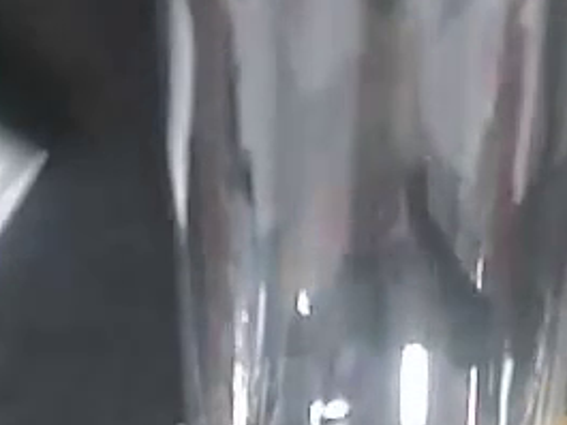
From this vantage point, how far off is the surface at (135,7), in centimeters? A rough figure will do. 14cm
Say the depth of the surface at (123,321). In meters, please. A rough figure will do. 0.16m
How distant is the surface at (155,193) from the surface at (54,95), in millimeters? 20mm
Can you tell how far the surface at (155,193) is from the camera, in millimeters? 155mm
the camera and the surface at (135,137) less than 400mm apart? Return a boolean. true
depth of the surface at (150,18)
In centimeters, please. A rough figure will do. 14cm
